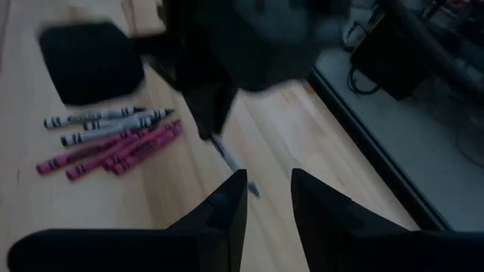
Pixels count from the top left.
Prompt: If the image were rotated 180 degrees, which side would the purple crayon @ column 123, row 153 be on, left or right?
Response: Right.

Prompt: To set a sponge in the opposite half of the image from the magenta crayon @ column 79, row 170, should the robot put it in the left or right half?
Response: Right.

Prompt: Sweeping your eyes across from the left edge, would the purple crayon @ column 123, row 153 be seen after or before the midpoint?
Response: Before.

